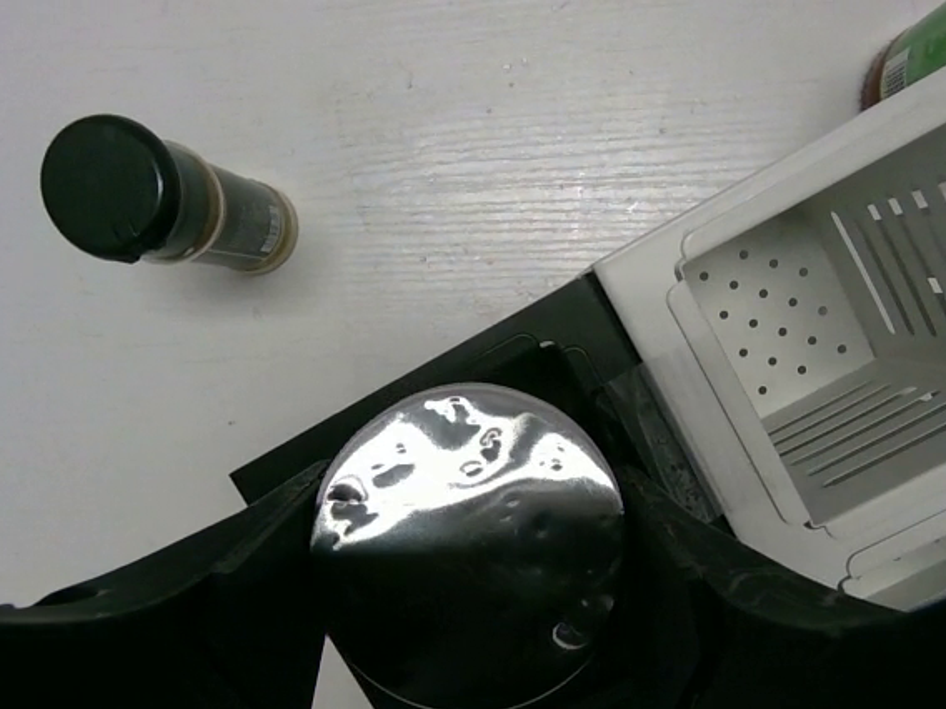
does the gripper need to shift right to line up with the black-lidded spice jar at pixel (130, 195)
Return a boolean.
False

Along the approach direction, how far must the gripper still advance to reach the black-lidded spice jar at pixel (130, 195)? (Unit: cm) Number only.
8.2

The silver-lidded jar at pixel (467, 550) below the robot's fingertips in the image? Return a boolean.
True

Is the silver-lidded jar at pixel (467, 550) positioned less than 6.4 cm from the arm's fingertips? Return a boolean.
True

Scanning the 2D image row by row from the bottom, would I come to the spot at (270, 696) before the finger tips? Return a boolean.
True

